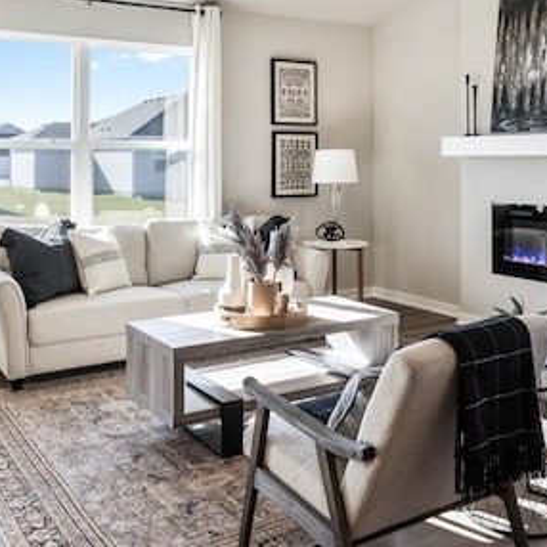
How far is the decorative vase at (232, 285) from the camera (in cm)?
373.4
